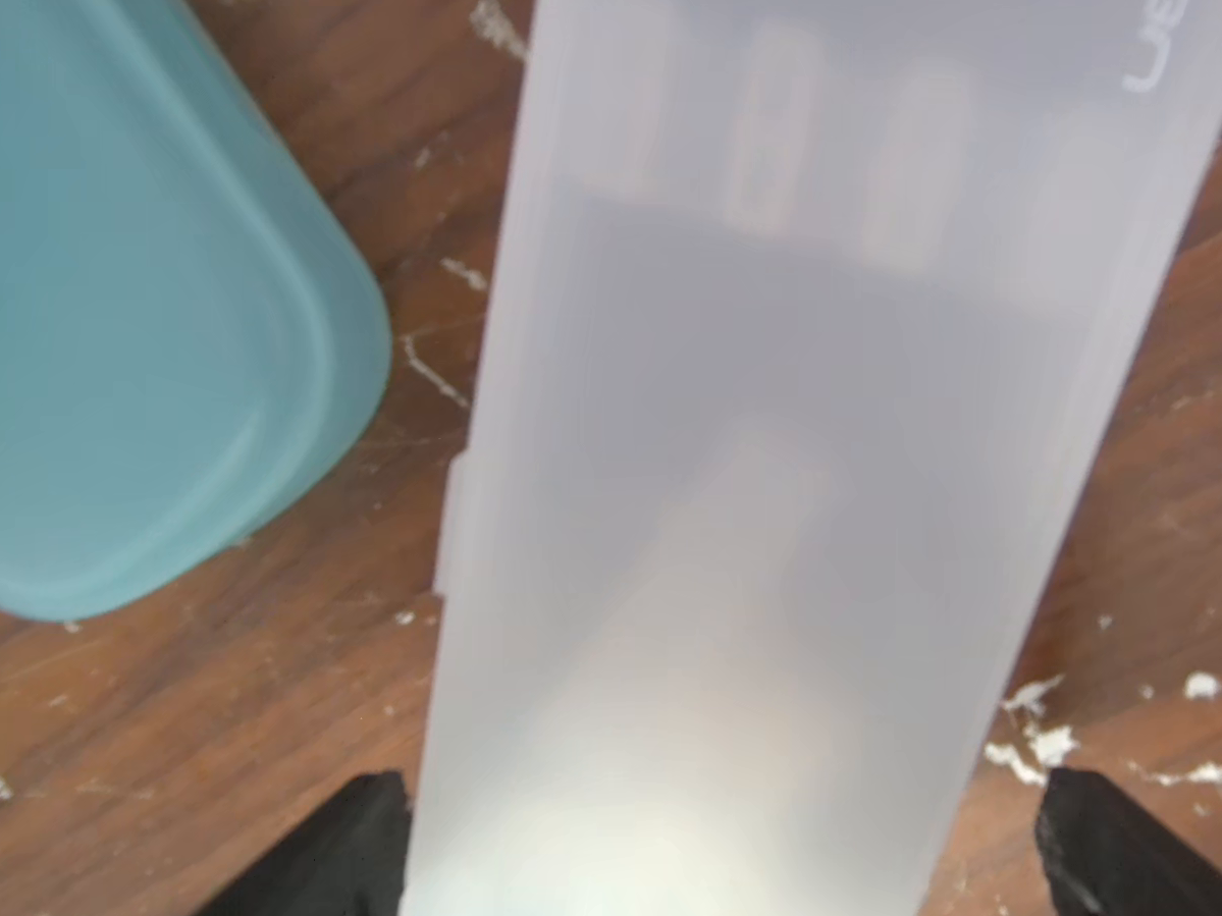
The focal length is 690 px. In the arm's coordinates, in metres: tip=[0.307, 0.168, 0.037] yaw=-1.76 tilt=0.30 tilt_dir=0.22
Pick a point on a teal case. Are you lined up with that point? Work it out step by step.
Teal case: pixel (18, 246)
Going straight down, the gripper lands at: (693, 815)
Offset right in the picture ≈ -0.090 m
Offset up in the picture ≈ 0.071 m
Picture right, in the arm's axes = (cos(yaw), sin(yaw)) = (cos(-1.76), sin(-1.76)) = (-0.188, -0.982)
Picture up, in the arm's axes = (-sin(yaw), cos(yaw)) = (0.982, -0.188)
Move = offset right · picture right + offset up · picture up = -0.090 · (-0.188, -0.982) + 0.071 · (0.982, -0.188) = (0.087, 0.075) m
Target = tip + move = (0.307, 0.168) + (0.087, 0.075) = (0.394, 0.243) m
Length of the move = √(0.087² + 0.075²) = 0.115 m
Lined up (within 0.02 m)? 0.115 ≥ 0.02, so no
